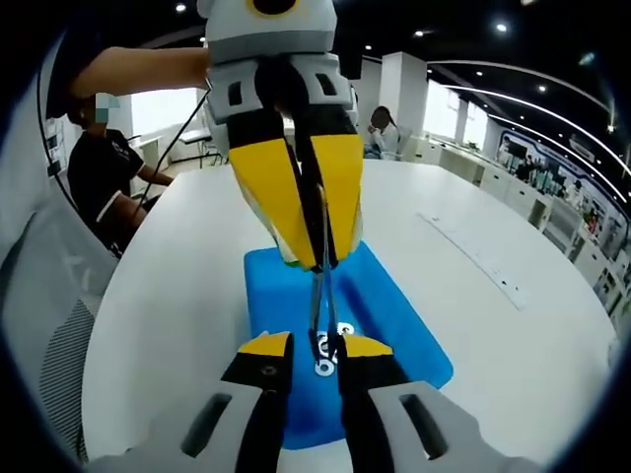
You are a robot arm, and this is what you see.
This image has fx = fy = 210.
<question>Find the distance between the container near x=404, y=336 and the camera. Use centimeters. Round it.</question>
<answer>15</answer>
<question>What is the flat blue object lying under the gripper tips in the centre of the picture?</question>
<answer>It is a shallow tray.</answer>
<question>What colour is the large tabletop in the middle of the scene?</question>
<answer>The large tabletop is white.</answer>
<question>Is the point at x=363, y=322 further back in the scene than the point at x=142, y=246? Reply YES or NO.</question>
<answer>NO</answer>
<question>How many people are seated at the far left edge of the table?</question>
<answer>One person is seated there.</answer>
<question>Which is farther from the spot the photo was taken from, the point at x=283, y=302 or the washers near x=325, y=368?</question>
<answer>point at x=283, y=302</answer>
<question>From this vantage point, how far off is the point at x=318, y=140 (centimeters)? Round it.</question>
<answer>7</answer>
